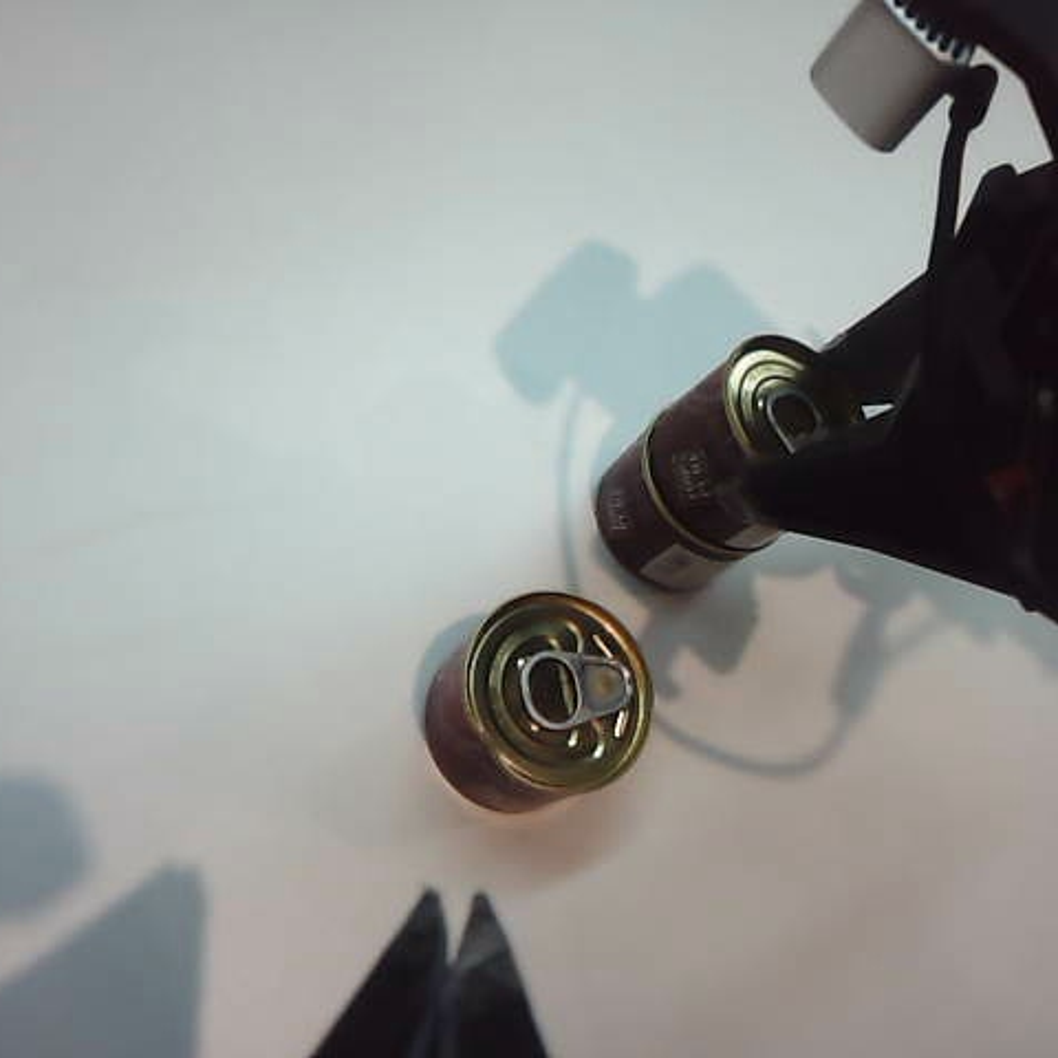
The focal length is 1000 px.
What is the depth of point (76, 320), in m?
0.28
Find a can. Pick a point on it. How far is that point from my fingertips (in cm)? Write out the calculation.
Where the fingertips would meet: pixel (452, 933), depth ≈ 9.5 cm
Can: pixel (538, 706), depth ≈ 25.5 cm
Ahead = object depth - fingertip depth = 25.5 - 9.5 = 16.0 cm
Right of the fingertips ≈ 0.6 cm
Down from the fingertips ≈ 0.7 cm
Total distance = √(ahead² + right² + down²) = √(16.0² + 0.6² + 0.7²) = 16.0 cm
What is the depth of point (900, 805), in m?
0.33
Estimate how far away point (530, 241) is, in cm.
36.8
